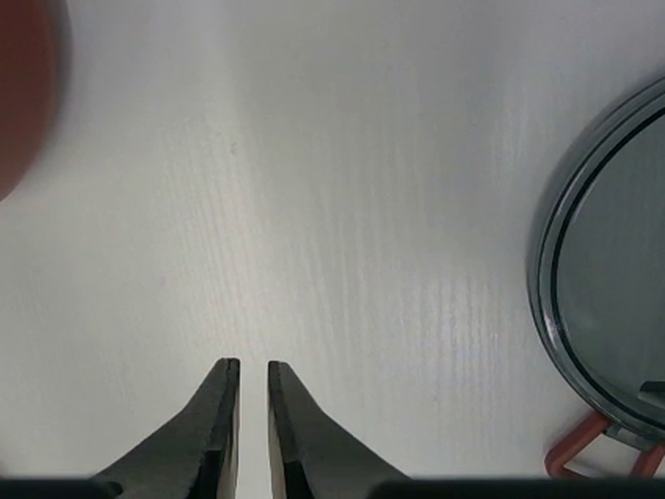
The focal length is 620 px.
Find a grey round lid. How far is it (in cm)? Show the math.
Pixel: (645, 240)
Edge pixels: (642, 91), (642, 433)
Size in the image = 433 - 91 = 342 px
Actual size ≈ 12.4 cm
Depth = focal length * actual size / size in the image = 620 * 12.4 / 342 = 22.5 cm
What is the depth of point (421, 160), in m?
0.226
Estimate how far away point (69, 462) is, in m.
0.329
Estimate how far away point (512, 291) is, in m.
0.235
